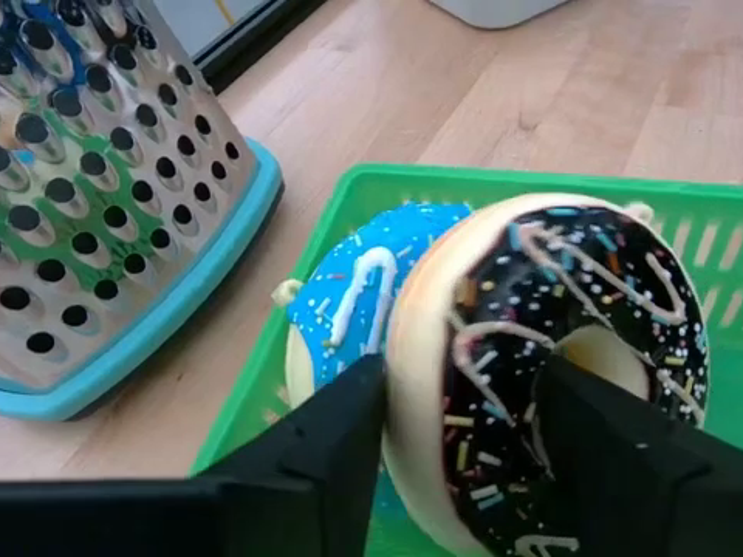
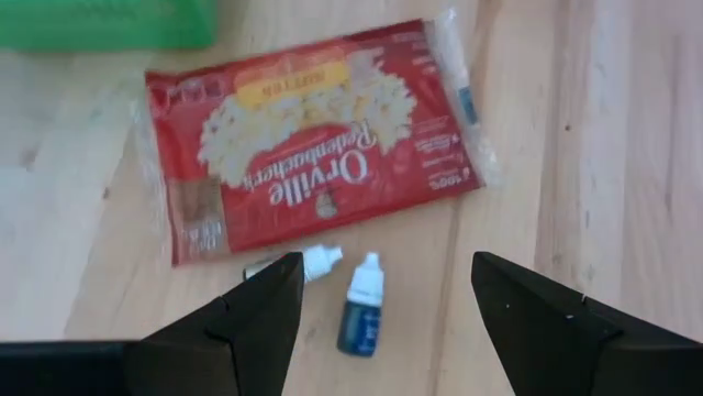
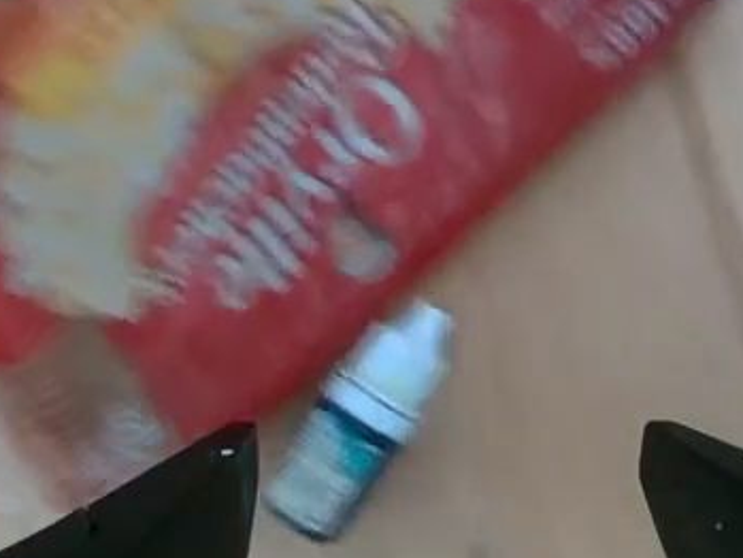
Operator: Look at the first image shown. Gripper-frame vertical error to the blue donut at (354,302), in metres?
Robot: 0.011 meters up.
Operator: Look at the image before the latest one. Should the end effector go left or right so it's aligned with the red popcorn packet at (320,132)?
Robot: Left.
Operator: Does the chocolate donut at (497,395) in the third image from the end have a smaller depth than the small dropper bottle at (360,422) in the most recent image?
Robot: Yes.
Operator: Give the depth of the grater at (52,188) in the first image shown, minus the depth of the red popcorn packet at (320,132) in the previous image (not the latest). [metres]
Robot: -0.041 meters.
